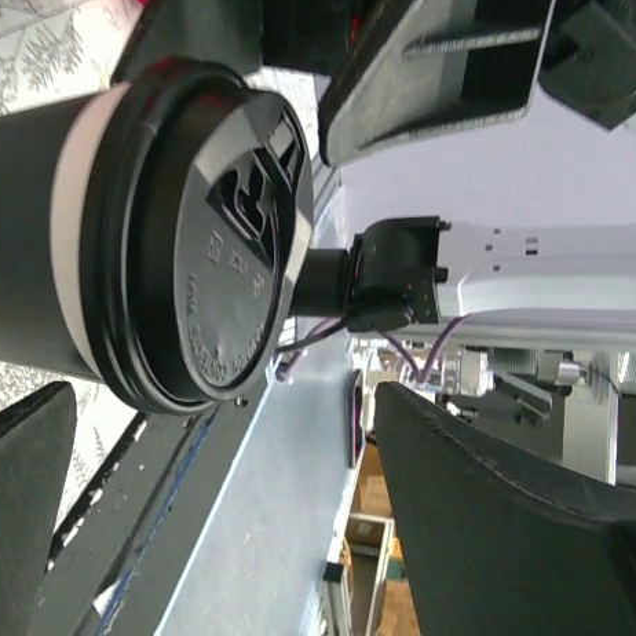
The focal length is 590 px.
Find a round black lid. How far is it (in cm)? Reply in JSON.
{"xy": [186, 260], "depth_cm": 13.0}
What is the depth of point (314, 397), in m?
0.715
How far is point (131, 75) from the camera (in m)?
0.191
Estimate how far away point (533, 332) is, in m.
0.815
